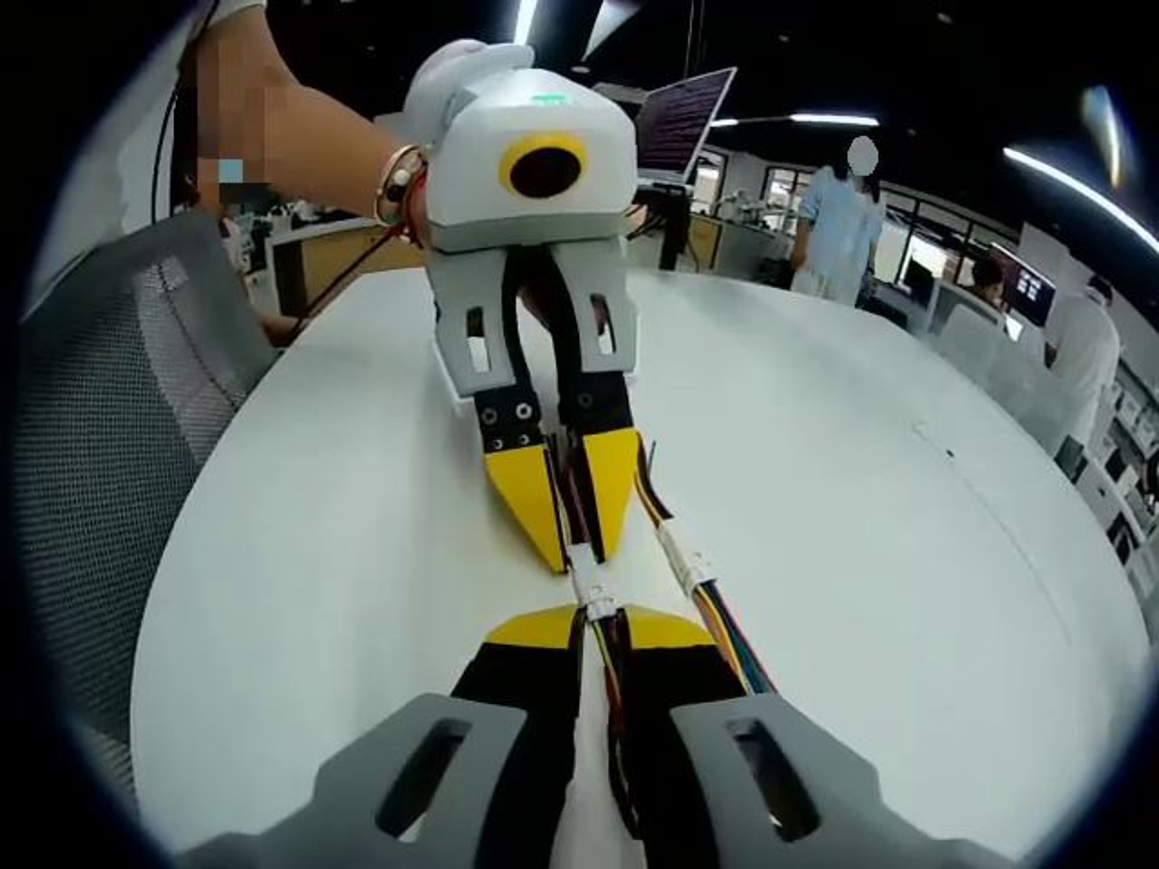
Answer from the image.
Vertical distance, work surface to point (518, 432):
0.045 m
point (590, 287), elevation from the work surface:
0.084 m
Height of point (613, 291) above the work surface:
0.083 m
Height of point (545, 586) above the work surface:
0.000 m
